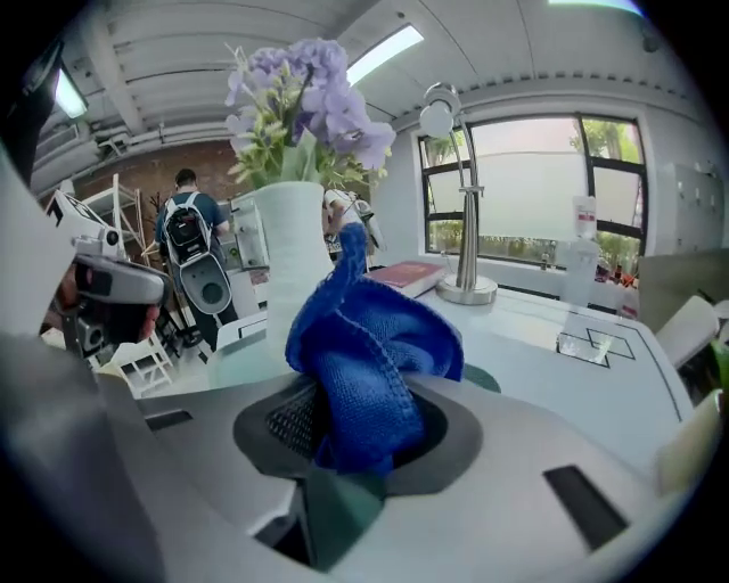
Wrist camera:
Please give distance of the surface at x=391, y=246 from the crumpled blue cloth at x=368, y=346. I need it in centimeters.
~342 centimeters

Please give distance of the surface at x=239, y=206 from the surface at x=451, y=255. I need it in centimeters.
~293 centimeters

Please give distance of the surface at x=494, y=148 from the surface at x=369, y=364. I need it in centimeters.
~317 centimeters

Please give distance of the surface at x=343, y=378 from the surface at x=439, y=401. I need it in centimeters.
~5 centimeters

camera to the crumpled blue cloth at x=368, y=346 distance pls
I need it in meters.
~0.08 meters

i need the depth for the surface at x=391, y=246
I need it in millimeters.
~3350 millimeters

